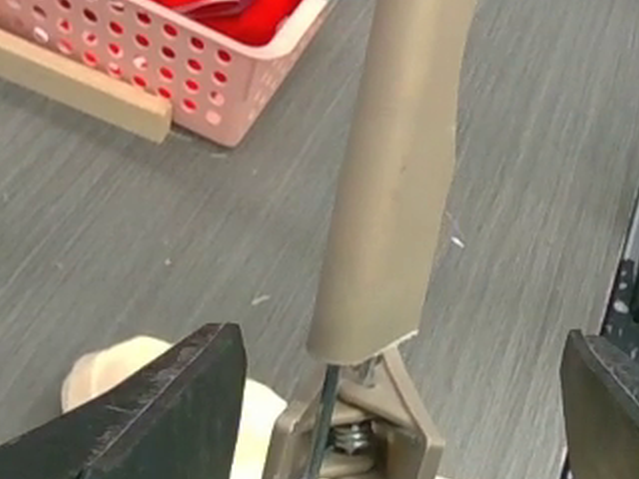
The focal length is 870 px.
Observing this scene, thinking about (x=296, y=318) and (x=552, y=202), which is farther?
(x=552, y=202)

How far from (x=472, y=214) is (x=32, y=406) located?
0.870ft

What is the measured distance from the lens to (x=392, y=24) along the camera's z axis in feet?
0.387

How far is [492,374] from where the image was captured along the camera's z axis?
453 mm

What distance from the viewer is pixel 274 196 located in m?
0.490

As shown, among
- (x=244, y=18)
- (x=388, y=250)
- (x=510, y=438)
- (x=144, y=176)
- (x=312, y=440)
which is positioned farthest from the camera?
(x=244, y=18)

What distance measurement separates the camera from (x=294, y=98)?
0.538 m

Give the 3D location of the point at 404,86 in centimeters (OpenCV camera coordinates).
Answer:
(1.2, -2.1, 11.9)

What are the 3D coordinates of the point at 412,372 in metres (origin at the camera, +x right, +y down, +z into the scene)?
(0.049, 0.069, 0.443)

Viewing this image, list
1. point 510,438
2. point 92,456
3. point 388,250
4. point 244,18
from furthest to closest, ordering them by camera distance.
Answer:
point 244,18
point 510,438
point 388,250
point 92,456

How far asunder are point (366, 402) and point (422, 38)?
82 millimetres

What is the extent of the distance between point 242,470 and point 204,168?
7.55 inches

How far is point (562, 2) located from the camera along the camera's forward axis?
665mm

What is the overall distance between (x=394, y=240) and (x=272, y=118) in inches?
15.87

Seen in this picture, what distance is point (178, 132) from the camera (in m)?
0.502

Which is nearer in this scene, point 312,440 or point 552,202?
point 312,440

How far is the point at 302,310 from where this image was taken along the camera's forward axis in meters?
0.451

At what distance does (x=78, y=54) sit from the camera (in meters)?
0.484

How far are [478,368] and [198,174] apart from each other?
0.610ft

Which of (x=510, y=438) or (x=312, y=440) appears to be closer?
(x=312, y=440)

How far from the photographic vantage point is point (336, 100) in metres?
0.544

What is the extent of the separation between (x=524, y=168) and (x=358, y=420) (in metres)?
0.400

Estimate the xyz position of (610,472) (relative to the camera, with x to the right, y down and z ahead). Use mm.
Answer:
(36, 29, 103)
